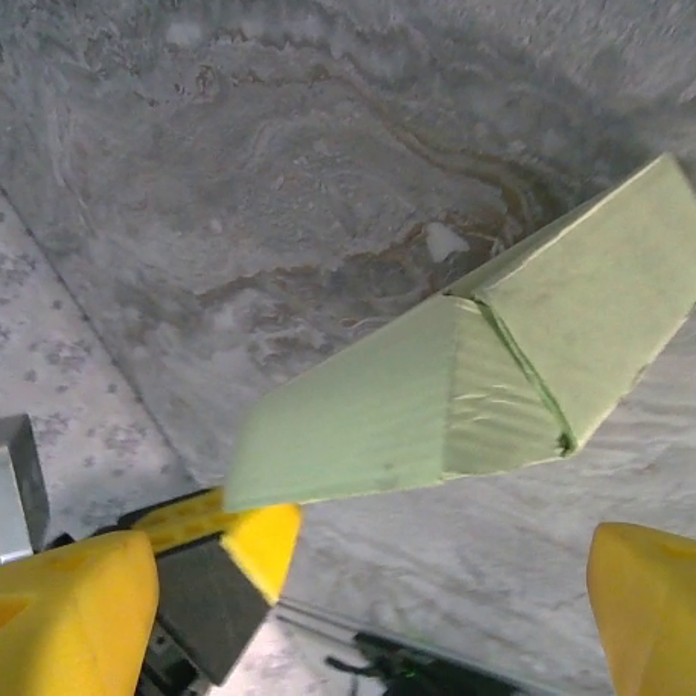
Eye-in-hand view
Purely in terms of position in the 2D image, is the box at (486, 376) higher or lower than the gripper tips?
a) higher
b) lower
a
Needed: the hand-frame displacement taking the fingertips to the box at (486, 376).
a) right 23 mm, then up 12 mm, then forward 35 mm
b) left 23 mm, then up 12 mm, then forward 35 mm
a
